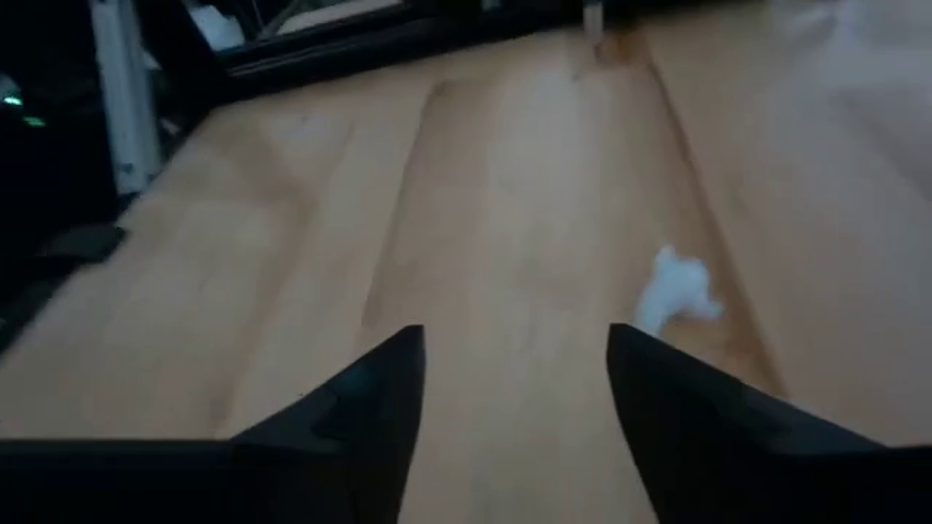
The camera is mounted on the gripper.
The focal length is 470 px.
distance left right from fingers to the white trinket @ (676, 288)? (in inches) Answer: With respect to the gripper tips, the lateral displacement of the white trinket @ (676, 288) is 2.4 inches right.
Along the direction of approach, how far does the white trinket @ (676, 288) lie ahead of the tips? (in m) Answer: The along-axis distance from the fingertips to the white trinket @ (676, 288) works out to 0.053 meters.
